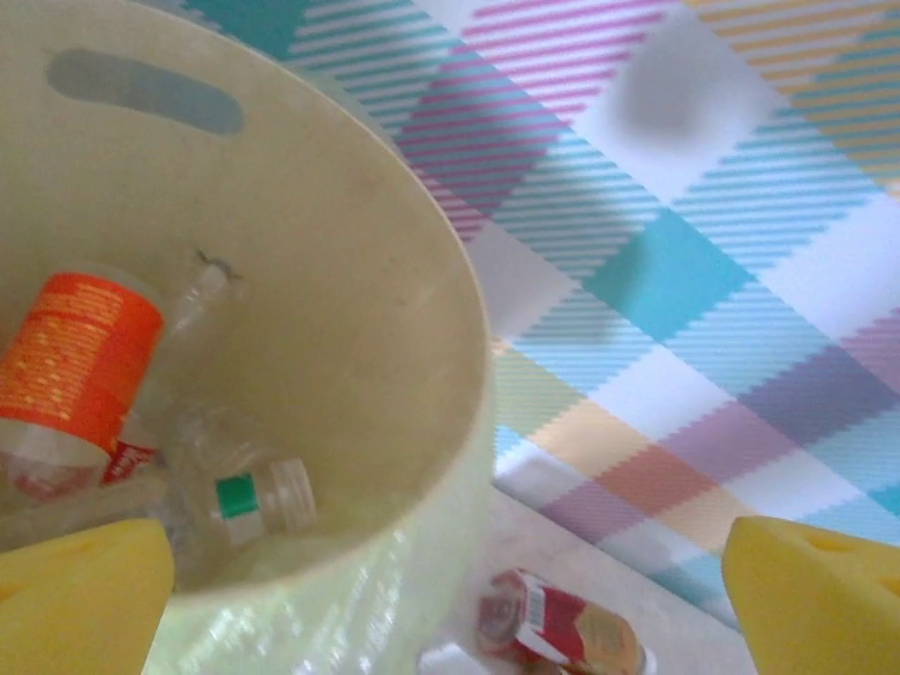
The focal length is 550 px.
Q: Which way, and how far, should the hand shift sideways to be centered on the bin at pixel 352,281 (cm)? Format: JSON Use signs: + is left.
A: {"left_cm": 5.3}
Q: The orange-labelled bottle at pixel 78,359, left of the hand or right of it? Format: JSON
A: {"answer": "left"}
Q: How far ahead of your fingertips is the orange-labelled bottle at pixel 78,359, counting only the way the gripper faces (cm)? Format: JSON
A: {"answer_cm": 14.8}
